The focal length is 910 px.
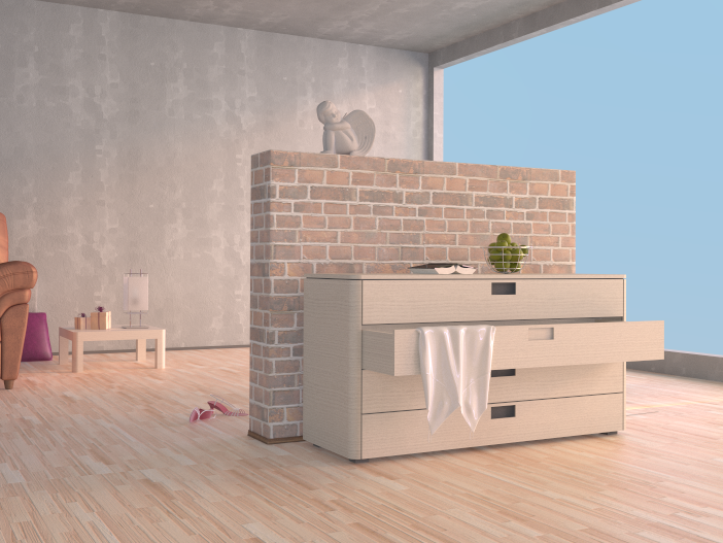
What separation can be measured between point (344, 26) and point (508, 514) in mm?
5271

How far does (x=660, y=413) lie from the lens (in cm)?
397

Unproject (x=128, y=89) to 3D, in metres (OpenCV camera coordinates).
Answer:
(-1.70, -1.33, 6.68)

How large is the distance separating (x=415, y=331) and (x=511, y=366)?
383 millimetres

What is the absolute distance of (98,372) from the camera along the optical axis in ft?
17.9

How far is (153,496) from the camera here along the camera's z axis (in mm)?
2563

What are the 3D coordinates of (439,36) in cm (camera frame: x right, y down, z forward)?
(62, -188, 725)

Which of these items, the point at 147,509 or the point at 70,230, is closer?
the point at 147,509

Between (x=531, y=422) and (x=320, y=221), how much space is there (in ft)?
3.48

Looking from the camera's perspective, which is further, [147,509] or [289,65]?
[289,65]

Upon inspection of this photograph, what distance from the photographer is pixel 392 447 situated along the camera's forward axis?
3002 millimetres

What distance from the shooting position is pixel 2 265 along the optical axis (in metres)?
4.69

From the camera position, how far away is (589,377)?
3.38 meters

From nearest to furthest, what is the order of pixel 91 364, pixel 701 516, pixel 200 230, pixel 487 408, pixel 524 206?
pixel 701 516 < pixel 487 408 < pixel 524 206 < pixel 91 364 < pixel 200 230

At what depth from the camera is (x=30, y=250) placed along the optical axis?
6386mm

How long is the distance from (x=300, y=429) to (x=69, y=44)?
13.9ft

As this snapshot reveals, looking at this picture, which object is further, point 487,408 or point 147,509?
point 487,408

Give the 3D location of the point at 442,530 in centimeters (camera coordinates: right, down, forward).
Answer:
(20, 63, 223)

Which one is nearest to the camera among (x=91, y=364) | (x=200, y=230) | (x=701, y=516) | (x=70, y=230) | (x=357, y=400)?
(x=701, y=516)

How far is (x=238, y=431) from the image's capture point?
3.55 m

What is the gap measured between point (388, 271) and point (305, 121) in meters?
4.04

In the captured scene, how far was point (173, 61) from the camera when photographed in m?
6.83

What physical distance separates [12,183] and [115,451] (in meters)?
3.73
